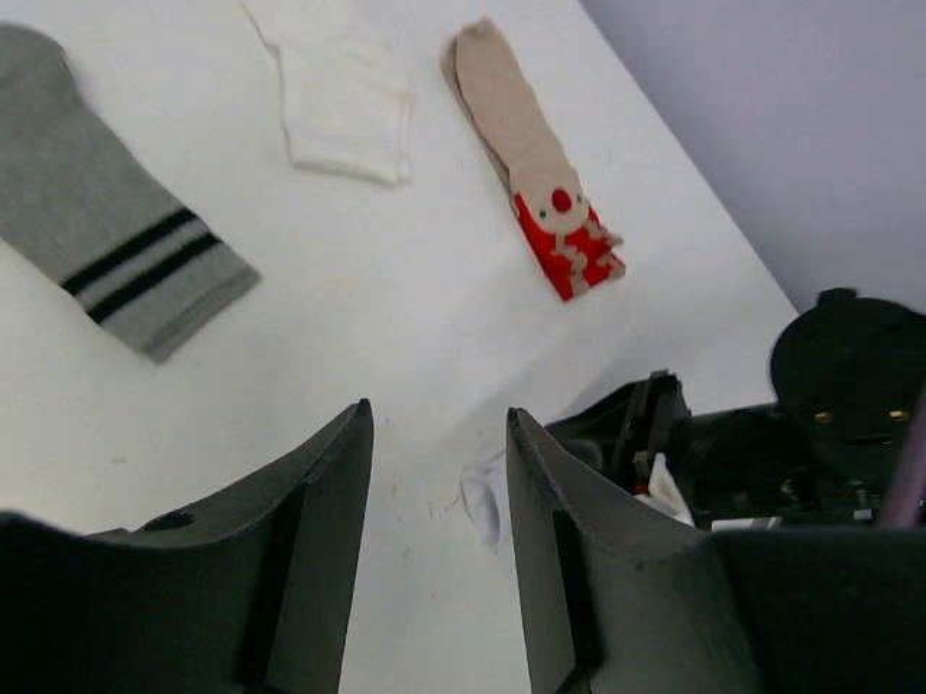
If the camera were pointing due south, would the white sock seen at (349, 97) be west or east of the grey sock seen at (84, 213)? west
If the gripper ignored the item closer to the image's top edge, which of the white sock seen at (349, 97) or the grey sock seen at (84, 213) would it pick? the grey sock
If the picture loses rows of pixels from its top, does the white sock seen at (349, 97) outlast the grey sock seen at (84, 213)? no
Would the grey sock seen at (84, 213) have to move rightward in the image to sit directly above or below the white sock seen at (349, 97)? yes
